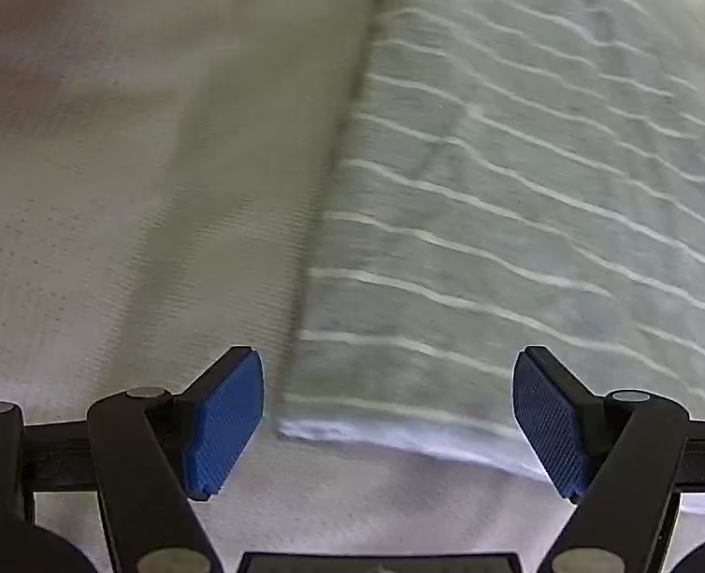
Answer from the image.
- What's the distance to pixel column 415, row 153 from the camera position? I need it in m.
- 0.218 m.
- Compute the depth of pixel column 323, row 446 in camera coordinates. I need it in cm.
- 21.3 cm.
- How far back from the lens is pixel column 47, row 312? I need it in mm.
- 198 mm.
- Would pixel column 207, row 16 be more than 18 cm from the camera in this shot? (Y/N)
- Y.
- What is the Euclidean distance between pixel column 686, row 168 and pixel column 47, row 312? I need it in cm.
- 23.5 cm.
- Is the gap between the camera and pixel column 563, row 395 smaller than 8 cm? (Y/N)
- N.
